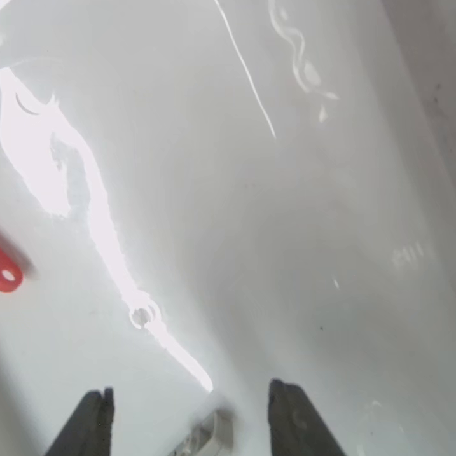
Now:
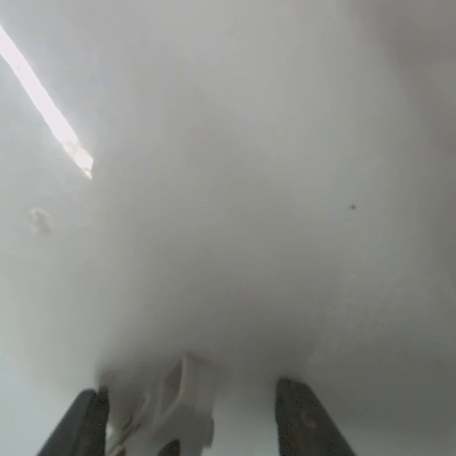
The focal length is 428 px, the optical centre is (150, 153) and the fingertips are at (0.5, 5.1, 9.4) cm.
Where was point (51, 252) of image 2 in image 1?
[144, 336]
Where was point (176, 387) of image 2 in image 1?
[209, 433]
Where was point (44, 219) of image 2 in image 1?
[145, 313]
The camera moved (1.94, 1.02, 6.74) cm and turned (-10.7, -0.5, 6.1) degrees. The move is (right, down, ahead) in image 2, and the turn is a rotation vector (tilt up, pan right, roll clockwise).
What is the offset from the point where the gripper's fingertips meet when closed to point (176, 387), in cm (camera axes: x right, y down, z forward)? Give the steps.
In image 1: (209, 433)
Lens distortion: small, but non-square pixels can throw off triangulation
Depth by eye ≈ 9.5 cm
Right of the camera ≈ 0.5 cm
Down from the camera ≈ 4.9 cm
From the fingertips = (right, down, depth) - fingertips = (0.5, 4.9, 9.5) - (0.5, 5.1, 9.4) = (0.0, -0.2, 0.1) cm
Between the fingers? yes
